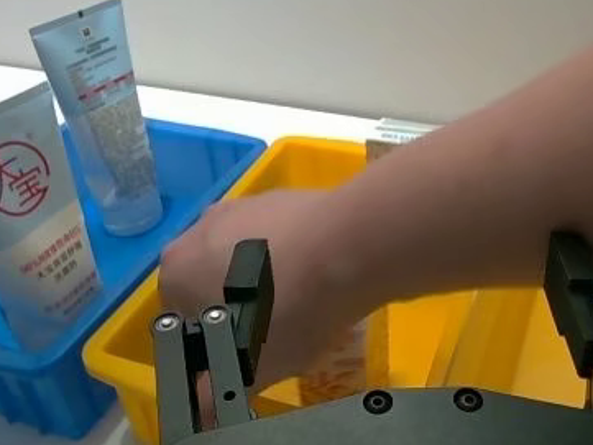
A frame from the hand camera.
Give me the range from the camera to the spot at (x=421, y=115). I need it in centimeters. about 55.7 cm
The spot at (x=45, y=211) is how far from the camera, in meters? about 0.337 m
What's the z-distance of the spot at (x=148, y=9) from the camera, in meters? about 0.624 m
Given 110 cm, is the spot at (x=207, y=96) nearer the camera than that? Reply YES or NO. YES
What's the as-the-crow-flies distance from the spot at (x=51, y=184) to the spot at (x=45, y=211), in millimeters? about 13 mm
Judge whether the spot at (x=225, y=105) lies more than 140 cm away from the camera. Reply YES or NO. NO
